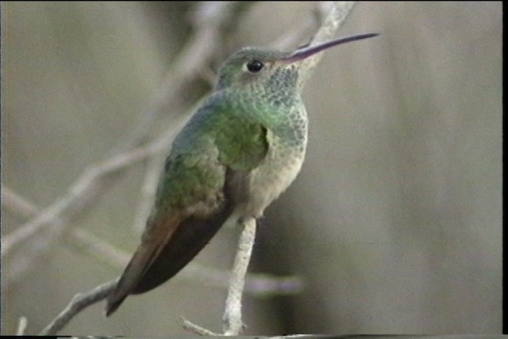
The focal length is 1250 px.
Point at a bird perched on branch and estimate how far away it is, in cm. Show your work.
Position in the image: (225, 163)
Opposite edges: (111, 313), (349, 36)
Size in the image = √((349 - 111)² + (313 - 36)²) = 365 px
Real size ≈ 8.2 cm
Distance from the camera = focal length × real size / size in the image = 1250 × 8.2 / 365 = 28.1 cm
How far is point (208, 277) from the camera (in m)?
0.351
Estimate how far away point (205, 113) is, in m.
0.288
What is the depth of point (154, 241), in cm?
27.8
